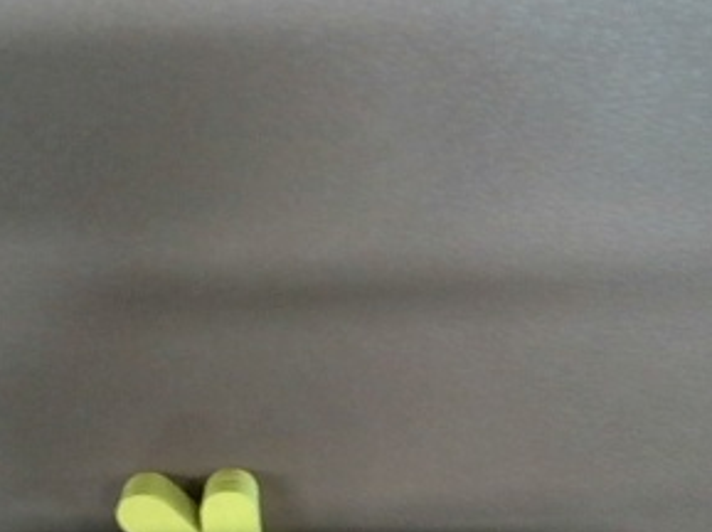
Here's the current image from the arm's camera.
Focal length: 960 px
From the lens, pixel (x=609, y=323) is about 15.2 cm away.
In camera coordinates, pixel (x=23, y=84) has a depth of 13.6 cm.
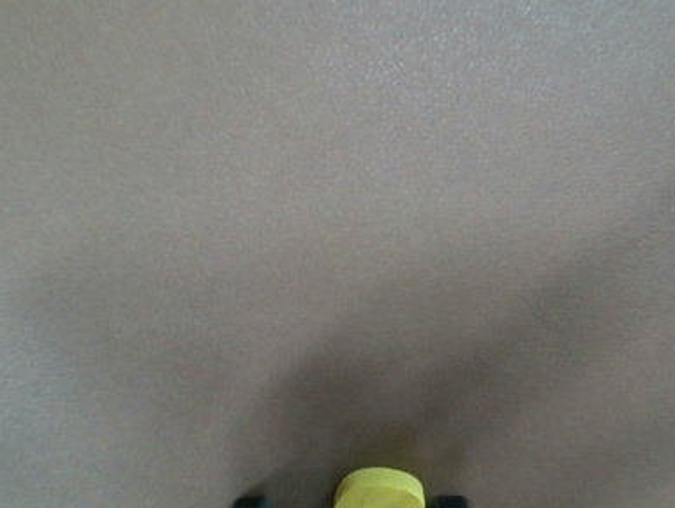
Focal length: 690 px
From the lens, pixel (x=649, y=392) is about 14.4 cm away.
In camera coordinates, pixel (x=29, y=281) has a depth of 15.0 cm.
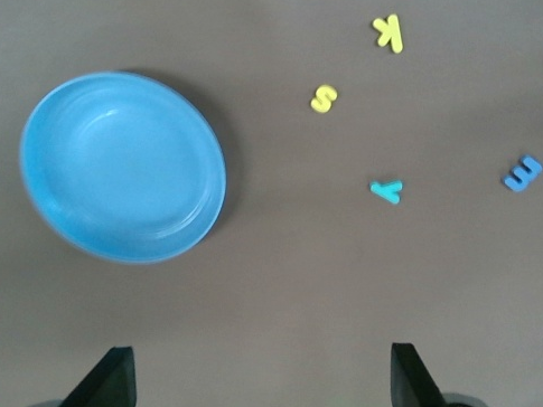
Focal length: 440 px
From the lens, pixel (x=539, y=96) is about 40.7 cm away.
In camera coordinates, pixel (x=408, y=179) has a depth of 44.9 cm.
